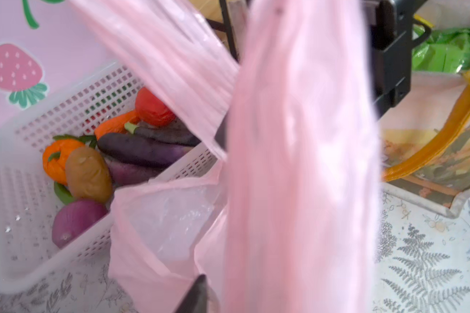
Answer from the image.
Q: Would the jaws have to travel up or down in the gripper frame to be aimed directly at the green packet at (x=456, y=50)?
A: Up
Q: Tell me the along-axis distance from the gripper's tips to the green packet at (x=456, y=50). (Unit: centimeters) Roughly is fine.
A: About 23 centimeters
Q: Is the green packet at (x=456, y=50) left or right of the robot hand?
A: Right
